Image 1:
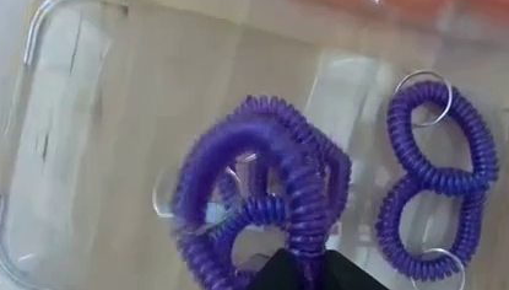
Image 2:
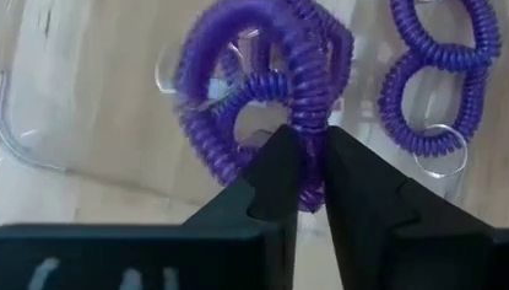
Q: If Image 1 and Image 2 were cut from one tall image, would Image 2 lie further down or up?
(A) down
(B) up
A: A
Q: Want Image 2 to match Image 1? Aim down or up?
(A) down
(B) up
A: B
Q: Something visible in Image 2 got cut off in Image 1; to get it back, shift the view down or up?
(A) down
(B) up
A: A
